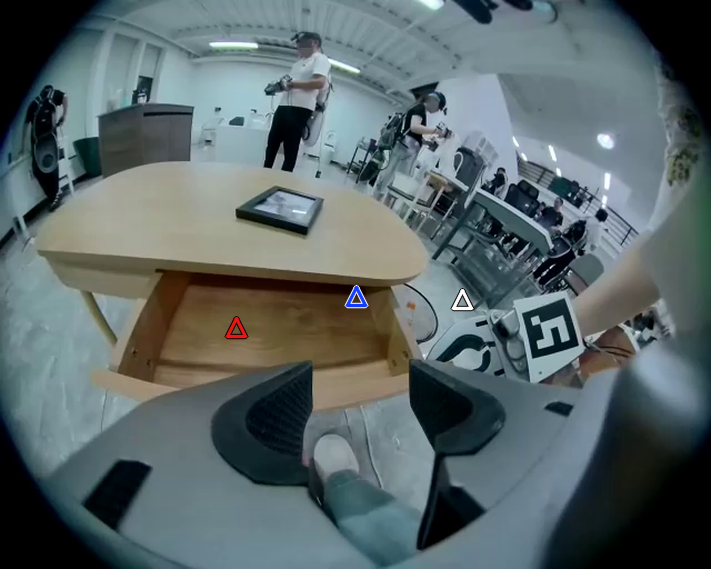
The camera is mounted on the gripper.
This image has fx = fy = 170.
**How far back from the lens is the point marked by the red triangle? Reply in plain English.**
The camera sees the point marked by the red triangle at a depth of 0.197 m.

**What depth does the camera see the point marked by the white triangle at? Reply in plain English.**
The camera sees the point marked by the white triangle at a depth of 1.251 m.

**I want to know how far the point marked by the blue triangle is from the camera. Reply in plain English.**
As far as I can tell, the point marked by the blue triangle is 0.323 m from the camera.

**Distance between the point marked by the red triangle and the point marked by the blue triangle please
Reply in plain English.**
The segment joining the point marked by the red triangle and the point marked by the blue triangle has a length of 0.210 m.

